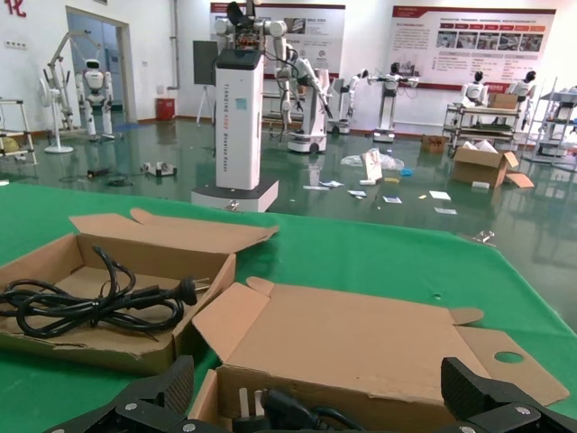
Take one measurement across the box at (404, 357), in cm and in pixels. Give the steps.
Real size: about 30.0 cm
Opposite edges: (214, 350), (537, 363)
Apparent size = sqrt((537 - 214)^2 + (363 - 350)^2) = 323 px
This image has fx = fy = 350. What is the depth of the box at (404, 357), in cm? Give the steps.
Distance from the camera = focal length * real size / apparent size = 350 * 30.0 / 323 = 32.5 cm
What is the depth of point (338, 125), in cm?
636.2
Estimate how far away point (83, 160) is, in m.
4.527
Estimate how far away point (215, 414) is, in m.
0.287
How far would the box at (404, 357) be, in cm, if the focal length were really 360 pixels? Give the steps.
Distance from the camera = focal length * real size / apparent size = 360 * 30.0 / 323 = 33.4 cm
